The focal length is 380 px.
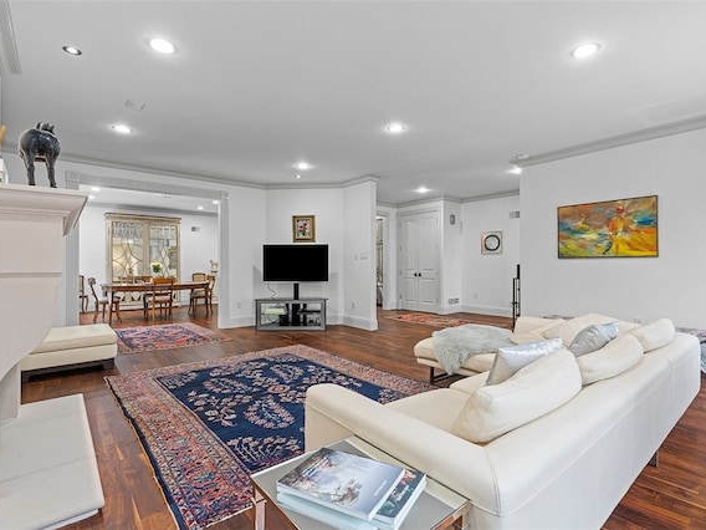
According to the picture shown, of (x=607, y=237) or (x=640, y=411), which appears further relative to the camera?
(x=607, y=237)

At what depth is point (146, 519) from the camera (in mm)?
1706

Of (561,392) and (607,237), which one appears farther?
(607,237)

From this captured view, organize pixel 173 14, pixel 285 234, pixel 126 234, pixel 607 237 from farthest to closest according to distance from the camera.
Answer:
pixel 126 234, pixel 285 234, pixel 607 237, pixel 173 14

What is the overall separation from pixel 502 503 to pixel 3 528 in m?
1.80

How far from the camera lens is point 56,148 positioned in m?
1.88

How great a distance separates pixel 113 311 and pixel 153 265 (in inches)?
52.3

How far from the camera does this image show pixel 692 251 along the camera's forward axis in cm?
375

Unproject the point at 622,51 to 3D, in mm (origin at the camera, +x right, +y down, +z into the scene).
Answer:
(1857, -1470, 2542)

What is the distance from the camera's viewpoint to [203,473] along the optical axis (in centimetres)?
204

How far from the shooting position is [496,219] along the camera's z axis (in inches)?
313

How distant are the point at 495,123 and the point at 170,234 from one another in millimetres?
8856

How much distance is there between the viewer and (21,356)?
145 cm

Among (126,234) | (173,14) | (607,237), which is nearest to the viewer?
(173,14)

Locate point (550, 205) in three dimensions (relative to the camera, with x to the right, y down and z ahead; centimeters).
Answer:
(260, -78, 490)

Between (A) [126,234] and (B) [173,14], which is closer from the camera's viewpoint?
(B) [173,14]

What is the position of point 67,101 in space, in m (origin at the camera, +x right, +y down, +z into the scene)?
(-2.58, -1.49, 3.59)

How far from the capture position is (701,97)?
3.24 metres

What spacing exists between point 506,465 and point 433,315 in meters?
7.27

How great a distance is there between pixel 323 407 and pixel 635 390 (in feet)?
4.10

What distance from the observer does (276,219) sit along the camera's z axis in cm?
708

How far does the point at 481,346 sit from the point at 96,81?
3.77m

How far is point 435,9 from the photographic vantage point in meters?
2.17
